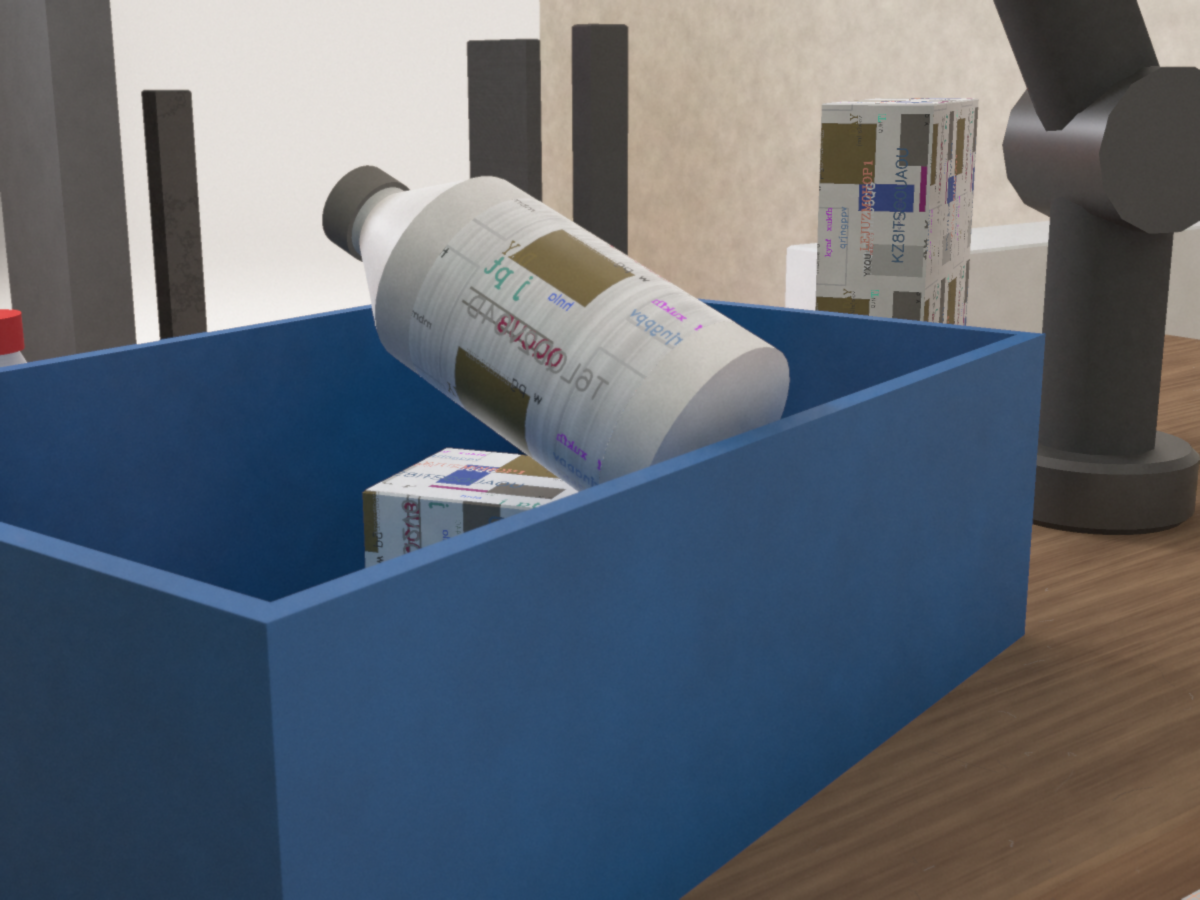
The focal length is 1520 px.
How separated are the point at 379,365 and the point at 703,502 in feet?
0.942

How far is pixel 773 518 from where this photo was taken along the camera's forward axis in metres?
0.420

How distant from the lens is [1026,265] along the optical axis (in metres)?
2.069

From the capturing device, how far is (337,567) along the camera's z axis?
2.107 feet

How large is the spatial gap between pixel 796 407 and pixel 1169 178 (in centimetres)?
21.5

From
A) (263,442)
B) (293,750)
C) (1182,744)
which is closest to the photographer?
(293,750)

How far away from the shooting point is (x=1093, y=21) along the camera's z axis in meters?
0.676

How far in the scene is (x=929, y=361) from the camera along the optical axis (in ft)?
1.939

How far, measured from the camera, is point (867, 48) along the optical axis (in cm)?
437.3

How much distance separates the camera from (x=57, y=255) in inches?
105.37

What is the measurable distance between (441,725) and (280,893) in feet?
0.159

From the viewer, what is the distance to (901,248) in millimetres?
803

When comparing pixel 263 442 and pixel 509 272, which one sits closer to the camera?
pixel 509 272

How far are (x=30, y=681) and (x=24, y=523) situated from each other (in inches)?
8.15

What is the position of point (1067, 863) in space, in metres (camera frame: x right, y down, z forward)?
(0.131, 0.116, 0.426)

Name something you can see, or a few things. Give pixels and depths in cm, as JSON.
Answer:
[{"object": "bottle", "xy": [549, 327], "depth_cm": 43.6}]

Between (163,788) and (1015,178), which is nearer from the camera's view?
(163,788)

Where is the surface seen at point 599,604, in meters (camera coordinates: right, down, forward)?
(0.000, 0.036, 0.358)
